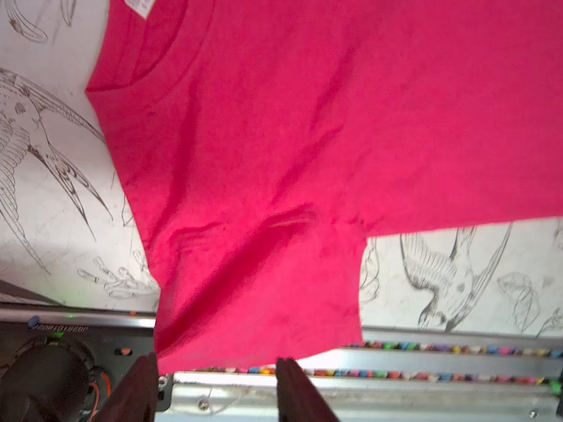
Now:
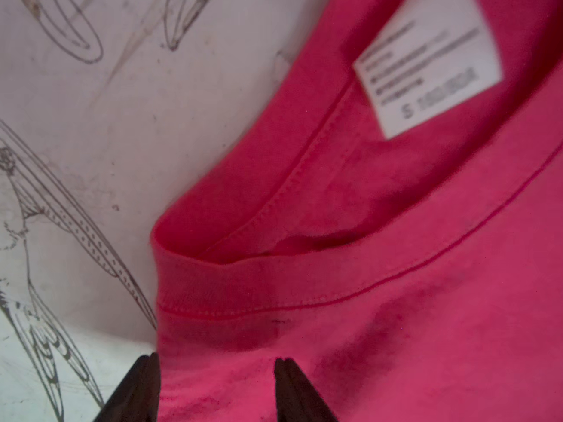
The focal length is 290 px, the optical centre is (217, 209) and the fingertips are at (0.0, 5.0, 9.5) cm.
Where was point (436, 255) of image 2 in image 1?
[195, 55]
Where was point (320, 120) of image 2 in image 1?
[127, 26]
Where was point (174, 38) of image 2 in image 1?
[69, 22]
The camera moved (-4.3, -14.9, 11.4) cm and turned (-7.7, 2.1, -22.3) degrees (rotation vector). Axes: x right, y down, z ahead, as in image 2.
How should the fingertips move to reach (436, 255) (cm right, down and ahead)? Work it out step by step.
In image 1: (195, 55)
Lens distortion: small, but non-square pixels can throw off triangulation
Depth by eye ≈ 8.7 cm
Right of the camera = (x - centre x) * depth / focal length = (436 - 217) * 8.7 / 290 = 6.6 cm
Down from the camera = (y - centre y) * depth / focal length = (255 - 209) * 8.7 / 290 = 1.4 cm
Offset = (right, down, depth) - fingertips = (6.6, 1.4, 8.7) - (0.0, 5.0, 9.5) = (6.6, -3.6, -0.8) cm
Between the fingers? no
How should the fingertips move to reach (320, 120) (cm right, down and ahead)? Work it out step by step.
In image 1: (127, 26)
Lens distortion: small, but non-square pixels can throw off triangulation
Depth by eye ≈ 7.9 cm
Right of the camera = (x - centre x) * depth / focal length = (320 - 217) * 7.9 / 290 = 2.8 cm
Down from the camera = (y - centre y) * depth / focal length = (120 - 209) * 7.9 / 290 = -2.4 cm
Offset = (right, down, depth) - fingertips = (2.8, -2.4, 7.9) - (0.0, 5.0, 9.5) = (2.8, -7.4, -1.6) cm
Between the fingers? no
